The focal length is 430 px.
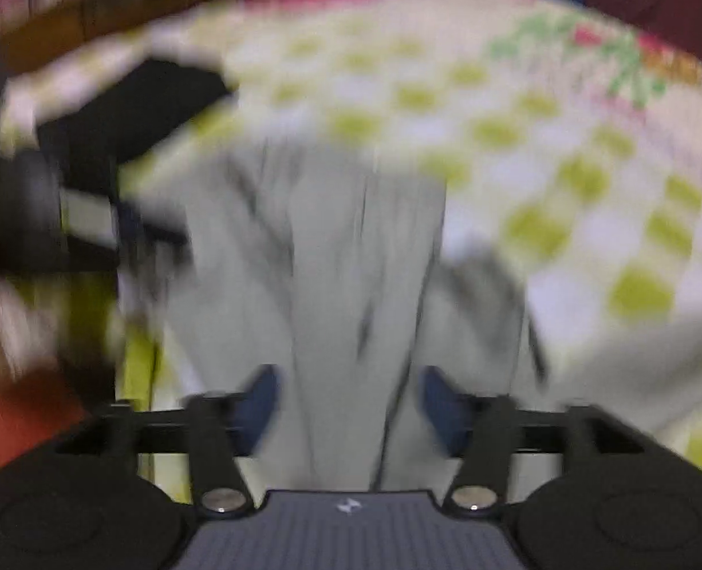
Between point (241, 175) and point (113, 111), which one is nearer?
point (241, 175)

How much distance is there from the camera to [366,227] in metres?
0.322

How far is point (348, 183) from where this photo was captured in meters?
0.350

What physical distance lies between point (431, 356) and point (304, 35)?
1.846 ft

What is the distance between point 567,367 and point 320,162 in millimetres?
261

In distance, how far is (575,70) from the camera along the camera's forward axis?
0.563 meters

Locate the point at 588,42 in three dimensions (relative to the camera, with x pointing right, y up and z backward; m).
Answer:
(0.495, 0.499, -0.676)

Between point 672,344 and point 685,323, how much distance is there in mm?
32

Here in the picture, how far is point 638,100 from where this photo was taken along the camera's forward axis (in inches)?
20.02

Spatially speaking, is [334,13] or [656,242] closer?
[656,242]

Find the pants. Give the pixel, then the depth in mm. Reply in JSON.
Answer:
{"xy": [347, 261], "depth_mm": 301}

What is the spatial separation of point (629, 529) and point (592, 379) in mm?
240

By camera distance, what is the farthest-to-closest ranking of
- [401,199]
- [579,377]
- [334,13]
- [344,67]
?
1. [334,13]
2. [344,67]
3. [401,199]
4. [579,377]

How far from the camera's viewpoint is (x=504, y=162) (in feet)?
1.300

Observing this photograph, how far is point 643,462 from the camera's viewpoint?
0.187 ft

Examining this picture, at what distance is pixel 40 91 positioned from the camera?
60.3 centimetres

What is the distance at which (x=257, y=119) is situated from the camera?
0.444 metres

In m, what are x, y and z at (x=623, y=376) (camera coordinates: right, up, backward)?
(0.185, -0.063, -0.243)

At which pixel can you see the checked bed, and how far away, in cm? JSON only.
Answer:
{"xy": [611, 174], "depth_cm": 38.6}
